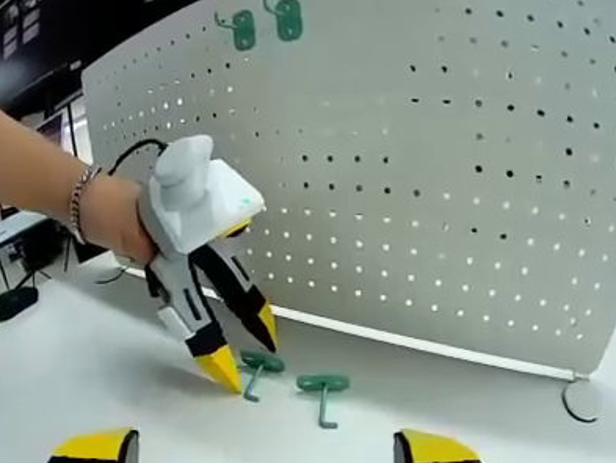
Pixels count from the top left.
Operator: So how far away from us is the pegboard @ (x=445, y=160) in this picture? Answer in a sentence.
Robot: The range from the camera to the pegboard @ (x=445, y=160) is 24.9 centimeters.
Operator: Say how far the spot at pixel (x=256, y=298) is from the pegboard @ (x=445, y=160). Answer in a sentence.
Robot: The distance separating the spot at pixel (x=256, y=298) and the pegboard @ (x=445, y=160) is roughly 21.0 centimeters.
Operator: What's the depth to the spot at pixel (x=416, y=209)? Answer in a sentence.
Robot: The scene depth at the spot at pixel (x=416, y=209) is 27.3 centimeters.
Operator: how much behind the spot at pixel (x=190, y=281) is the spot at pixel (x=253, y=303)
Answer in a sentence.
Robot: The spot at pixel (x=253, y=303) is farther from the camera than the spot at pixel (x=190, y=281) by 5.7 centimeters.
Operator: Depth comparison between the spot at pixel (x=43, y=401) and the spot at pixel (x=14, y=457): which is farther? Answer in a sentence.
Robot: Between the spot at pixel (x=43, y=401) and the spot at pixel (x=14, y=457), the more distant from the lens is the spot at pixel (x=43, y=401).
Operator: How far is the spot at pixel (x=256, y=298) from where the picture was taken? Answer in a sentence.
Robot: The spot at pixel (x=256, y=298) lies at roughly 30.7 centimeters from the camera.
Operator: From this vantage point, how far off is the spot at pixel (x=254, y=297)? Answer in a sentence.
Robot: From the viewpoint of this photo, the spot at pixel (x=254, y=297) is 30.5 centimeters away.
